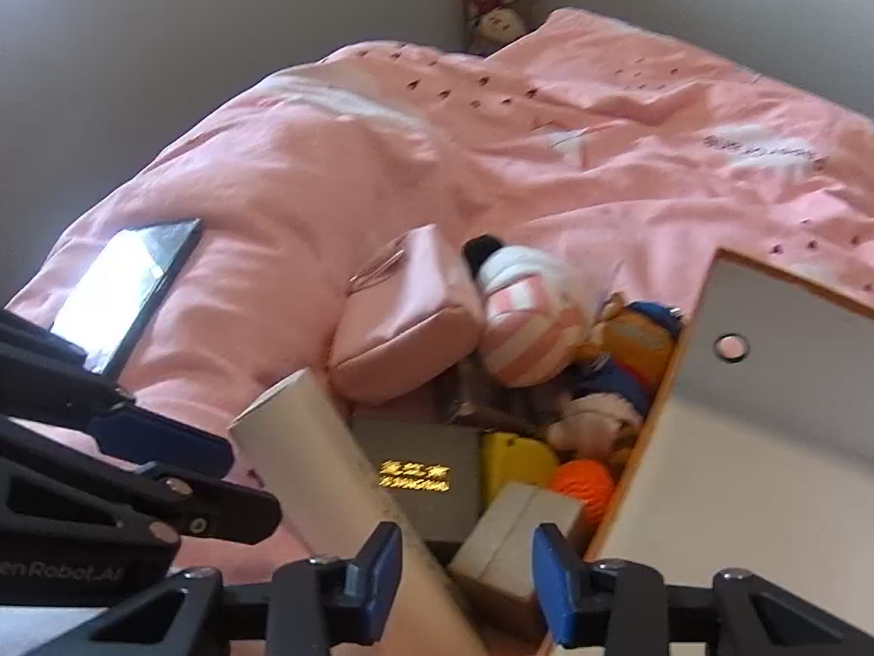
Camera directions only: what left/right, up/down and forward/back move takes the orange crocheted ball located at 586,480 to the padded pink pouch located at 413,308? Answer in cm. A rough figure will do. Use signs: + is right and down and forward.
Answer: -9, -9, 1
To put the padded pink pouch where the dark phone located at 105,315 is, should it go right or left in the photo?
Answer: left
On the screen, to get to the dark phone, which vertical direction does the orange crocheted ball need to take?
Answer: up
